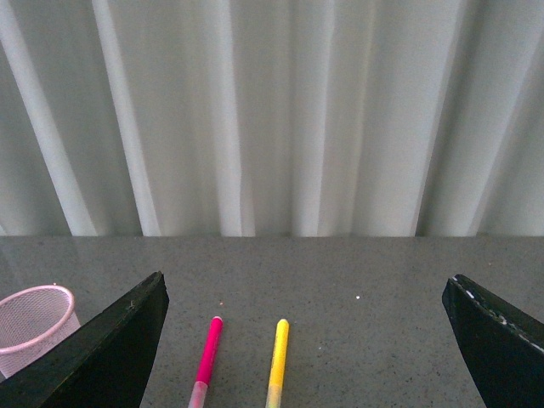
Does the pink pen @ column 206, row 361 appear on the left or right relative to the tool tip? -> The answer is left.
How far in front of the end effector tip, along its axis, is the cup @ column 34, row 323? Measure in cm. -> Looks like 18.1 centimeters.
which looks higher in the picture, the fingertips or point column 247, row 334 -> In the picture, the fingertips appear higher than point column 247, row 334.
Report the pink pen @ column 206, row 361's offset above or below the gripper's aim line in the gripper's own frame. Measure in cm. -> Move 28.5 centimeters down.
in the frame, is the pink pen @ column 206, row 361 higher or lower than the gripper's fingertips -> The pink pen @ column 206, row 361 is lower in the frame.
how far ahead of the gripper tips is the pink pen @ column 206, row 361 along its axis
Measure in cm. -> Around 17.6 centimeters to go.
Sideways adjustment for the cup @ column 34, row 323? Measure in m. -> Best guess: 0.273 meters to the left.
